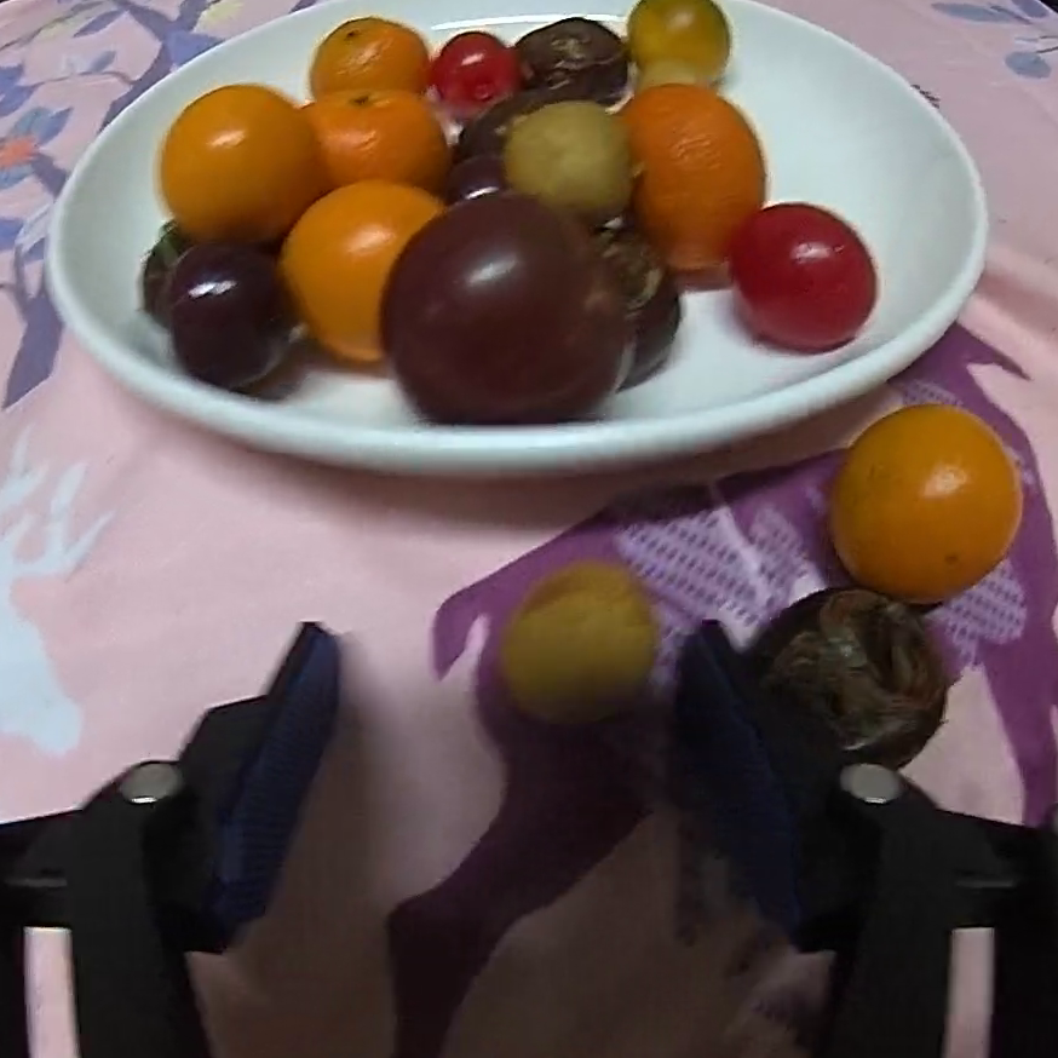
Were this image turned on its side counterclockwise, would the glossy orange round fruit at <926, 502> be shown above or below the small dull yellow round fruit at <580, 640>?
=> above
Relative to the glossy orange round fruit at <926, 502>, is the camera's pointing error a leftward one?
=> yes
If the brown rough-skinned fruit at <864, 676> were mistakenly moved to exactly where the small dull yellow round fruit at <580, 640> is, would it shift to the right or left?
=> left
